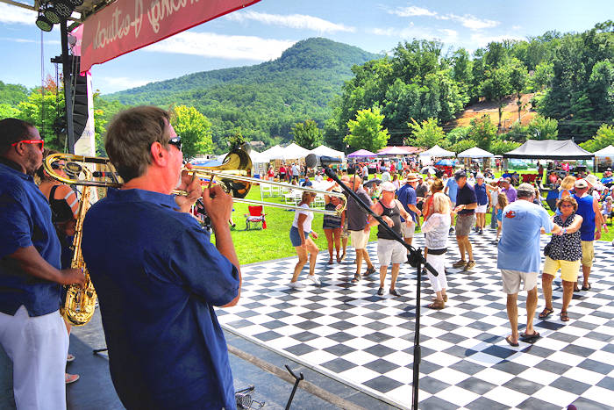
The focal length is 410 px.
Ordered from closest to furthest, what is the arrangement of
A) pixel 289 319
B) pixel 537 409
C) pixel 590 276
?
pixel 537 409 < pixel 289 319 < pixel 590 276

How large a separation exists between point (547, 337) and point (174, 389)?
17.0 feet

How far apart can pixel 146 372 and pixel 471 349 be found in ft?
14.5

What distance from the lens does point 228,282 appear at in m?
1.25

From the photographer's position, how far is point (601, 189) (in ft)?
42.3

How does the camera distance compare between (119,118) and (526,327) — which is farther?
(526,327)

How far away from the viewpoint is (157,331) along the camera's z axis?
122cm

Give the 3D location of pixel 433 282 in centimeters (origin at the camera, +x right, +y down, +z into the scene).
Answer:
(186, 113, 602)

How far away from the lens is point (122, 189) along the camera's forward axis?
1.26 m

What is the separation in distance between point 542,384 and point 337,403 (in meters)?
2.19

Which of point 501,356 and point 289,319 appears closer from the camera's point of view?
point 501,356

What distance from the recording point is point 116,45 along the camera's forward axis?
3828 millimetres

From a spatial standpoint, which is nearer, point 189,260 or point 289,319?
point 189,260

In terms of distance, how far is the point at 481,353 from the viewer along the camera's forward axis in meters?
4.67

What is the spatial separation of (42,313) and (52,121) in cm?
3688

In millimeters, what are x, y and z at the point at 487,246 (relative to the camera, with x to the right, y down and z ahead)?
(4405, 1007, 10047)

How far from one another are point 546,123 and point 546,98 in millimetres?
11308

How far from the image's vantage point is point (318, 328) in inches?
214

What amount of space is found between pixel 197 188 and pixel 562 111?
63354mm

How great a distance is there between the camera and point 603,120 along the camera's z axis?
5112 centimetres

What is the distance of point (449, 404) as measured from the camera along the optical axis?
3627 millimetres

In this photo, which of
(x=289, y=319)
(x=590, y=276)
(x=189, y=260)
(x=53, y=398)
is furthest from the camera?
(x=590, y=276)

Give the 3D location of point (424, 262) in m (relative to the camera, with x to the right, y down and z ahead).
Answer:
(0.68, 0.34, 2.39)
